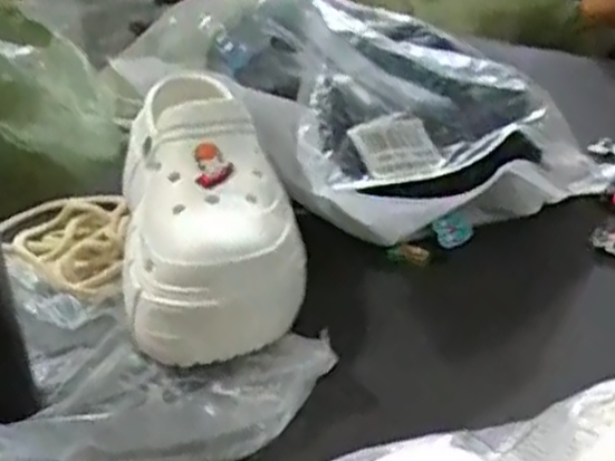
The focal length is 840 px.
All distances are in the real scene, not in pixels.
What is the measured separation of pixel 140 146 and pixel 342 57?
0.160 metres

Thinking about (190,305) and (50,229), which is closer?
(190,305)

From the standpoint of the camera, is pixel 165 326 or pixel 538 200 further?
pixel 538 200

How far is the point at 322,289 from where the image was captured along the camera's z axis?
1.764ft

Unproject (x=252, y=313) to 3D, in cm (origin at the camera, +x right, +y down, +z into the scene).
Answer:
(-3.2, 4.8, 48.9)

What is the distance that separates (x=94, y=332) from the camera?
1.669ft

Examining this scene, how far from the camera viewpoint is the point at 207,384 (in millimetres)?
476

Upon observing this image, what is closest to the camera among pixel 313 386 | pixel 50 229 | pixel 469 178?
pixel 313 386

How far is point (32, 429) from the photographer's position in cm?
40.5

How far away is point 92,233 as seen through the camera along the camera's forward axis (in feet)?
1.904

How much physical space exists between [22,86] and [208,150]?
0.613 m

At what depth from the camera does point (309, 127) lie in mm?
526

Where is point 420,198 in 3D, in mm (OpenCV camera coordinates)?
(69, -20, 522)

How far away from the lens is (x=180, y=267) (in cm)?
47.0

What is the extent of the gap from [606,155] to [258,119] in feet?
1.018

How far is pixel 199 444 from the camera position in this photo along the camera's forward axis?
44.1 centimetres

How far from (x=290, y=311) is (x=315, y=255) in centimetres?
6.3

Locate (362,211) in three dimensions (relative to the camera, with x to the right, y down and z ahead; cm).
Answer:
(3.2, -1.1, 49.1)

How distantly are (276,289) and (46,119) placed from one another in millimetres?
763

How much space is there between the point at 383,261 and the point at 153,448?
21.1cm

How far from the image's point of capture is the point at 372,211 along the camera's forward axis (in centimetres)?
49.7

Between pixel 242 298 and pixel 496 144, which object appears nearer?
pixel 242 298

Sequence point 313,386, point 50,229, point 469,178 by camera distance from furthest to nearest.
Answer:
point 50,229 > point 469,178 > point 313,386
